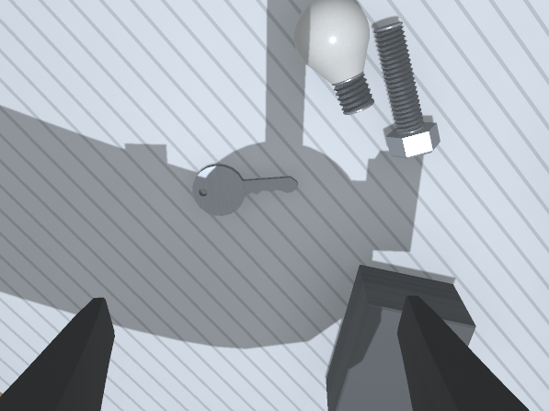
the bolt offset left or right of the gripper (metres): right 0.061
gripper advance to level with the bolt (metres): 0.091
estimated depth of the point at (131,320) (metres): 0.275
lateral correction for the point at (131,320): left
